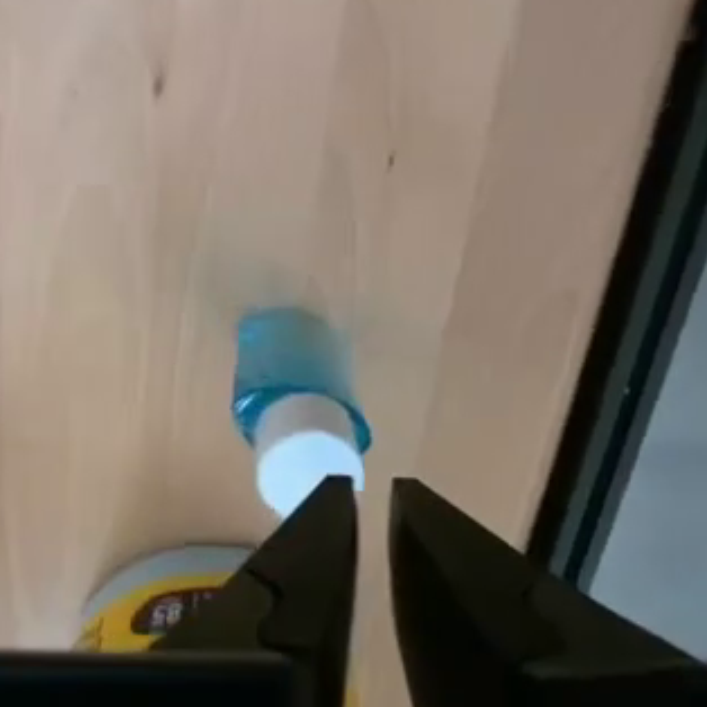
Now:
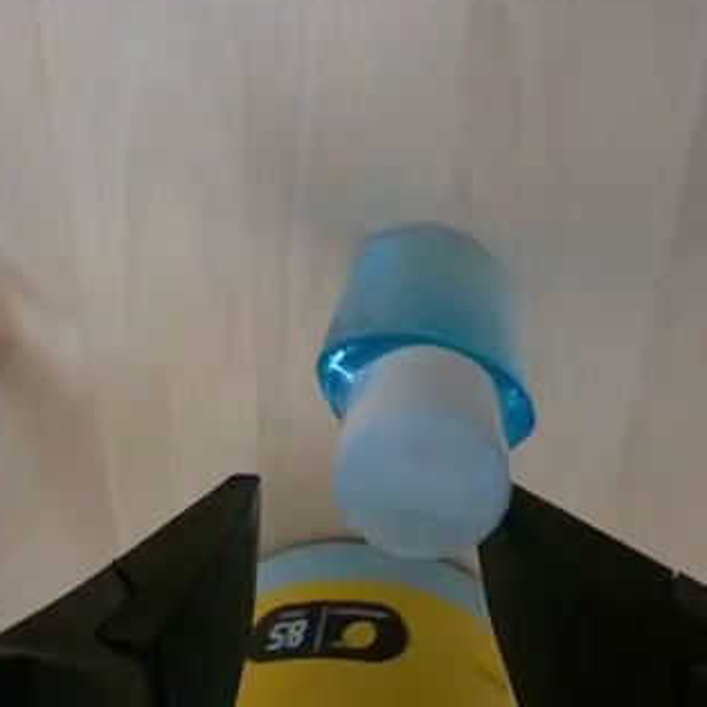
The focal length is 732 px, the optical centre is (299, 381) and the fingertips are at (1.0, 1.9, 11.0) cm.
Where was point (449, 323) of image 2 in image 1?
[320, 378]
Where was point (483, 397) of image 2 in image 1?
[345, 428]
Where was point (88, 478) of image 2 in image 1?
out of view
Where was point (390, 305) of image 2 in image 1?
[280, 365]
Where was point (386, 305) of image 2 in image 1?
[277, 365]
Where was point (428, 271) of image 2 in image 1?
[302, 343]
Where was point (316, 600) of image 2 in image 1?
[185, 587]
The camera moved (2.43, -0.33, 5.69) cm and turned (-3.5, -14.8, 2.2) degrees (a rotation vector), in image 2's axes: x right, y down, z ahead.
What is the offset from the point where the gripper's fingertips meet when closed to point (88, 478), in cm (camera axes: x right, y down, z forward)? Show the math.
Match in image 1: out of view, so can't triangulate
Depth ≈ 21.7 cm
Right of the camera = (x - centre x) · depth / focal length = (88 - 299) · 21.7 / 732 = -6.3 cm
Down from the camera = (y - centre y) · depth / focal length = (478 - 381) · 21.7 / 732 = 2.9 cm
Offset = (right, down, depth) - fingertips = (-6.3, 2.9, 21.7) - (1.0, 1.9, 11.0) = (-7.3, 1.0, 10.7) cm
Would the fingertips close on that exact spot? no
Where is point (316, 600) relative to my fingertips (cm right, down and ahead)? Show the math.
Match in image 1: (185, 587)
Lens distortion: small
Corrected for the turn = (185, 587) rotated by (3.5, 14.8, -2.2) degrees = (383, 539)
Disparity in x = 383 - 316 = 67 px
Pixels from centre = 383 - 299 = 84 px
Depth = (focal length · move right - pixels from centre · move ahead) / disparity = (732 · 2.43 - 84 · 5.69) / 67 = (1778.76 - 477.96) / 67 = 1300.8 / 67 = 19.4 cm
Right of the camera = (x - centre x) · depth / focal length = (316 - 299) · 19.4 / 732 = 0.5 cm
Down from the camera = (y - centre y) · depth / focal length = (600 - 381) · 19.4 / 732 = 5.8 cm
Offset = (right, down, depth) - fingertips = (0.5, 5.8, 19.4) - (1.0, 1.9, 11.0) = (-0.5, 3.9, 8.4) cm
Would the fingertips close on that exact spot? no
